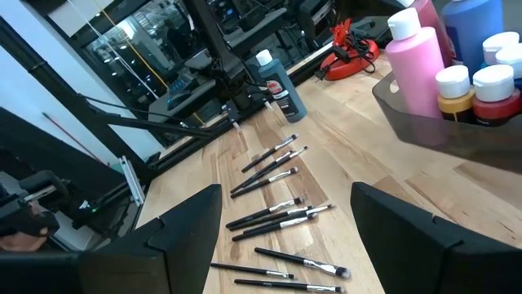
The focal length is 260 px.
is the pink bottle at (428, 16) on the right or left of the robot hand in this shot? right
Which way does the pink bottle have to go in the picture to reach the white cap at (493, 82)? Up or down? down
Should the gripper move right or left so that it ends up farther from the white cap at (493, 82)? left
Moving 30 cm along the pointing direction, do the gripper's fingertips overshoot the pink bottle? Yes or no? yes
